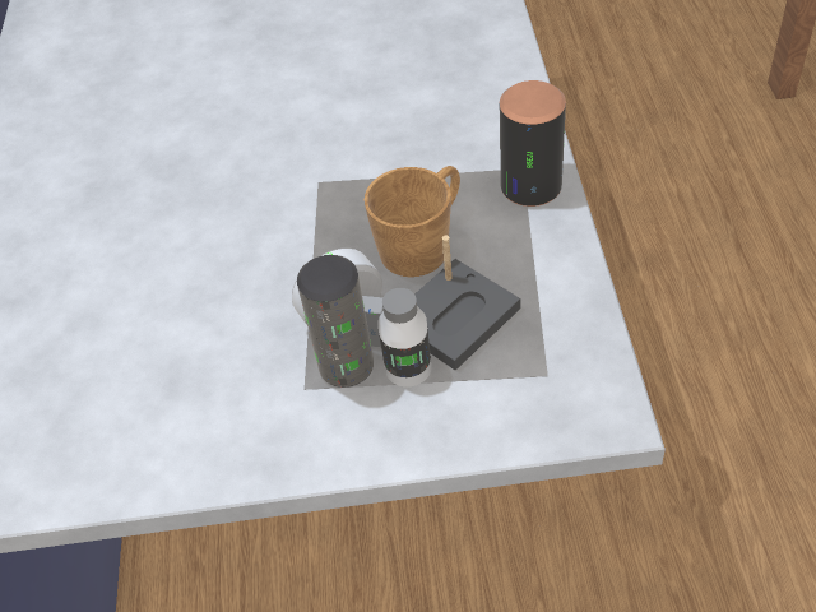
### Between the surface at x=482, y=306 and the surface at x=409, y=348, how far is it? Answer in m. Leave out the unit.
0.118

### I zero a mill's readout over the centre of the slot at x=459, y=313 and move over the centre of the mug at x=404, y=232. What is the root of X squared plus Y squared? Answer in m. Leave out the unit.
0.109

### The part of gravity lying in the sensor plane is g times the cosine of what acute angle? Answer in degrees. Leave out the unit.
50

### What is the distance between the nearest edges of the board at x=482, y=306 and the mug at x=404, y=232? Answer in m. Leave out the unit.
0.013

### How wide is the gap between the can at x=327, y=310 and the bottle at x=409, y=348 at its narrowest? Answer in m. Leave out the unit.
0.011

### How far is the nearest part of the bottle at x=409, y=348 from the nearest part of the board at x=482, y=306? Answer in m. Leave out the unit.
0.004

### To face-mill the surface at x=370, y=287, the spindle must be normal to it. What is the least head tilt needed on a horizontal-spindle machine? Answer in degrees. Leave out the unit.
0

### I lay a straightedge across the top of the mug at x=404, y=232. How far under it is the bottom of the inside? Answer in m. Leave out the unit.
0.075

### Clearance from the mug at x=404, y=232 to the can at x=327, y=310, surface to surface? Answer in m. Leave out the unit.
0.089

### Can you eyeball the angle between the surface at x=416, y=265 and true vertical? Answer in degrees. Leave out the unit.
7

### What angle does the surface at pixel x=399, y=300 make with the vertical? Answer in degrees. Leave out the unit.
90

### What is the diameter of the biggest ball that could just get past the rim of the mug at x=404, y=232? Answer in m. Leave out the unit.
0.078

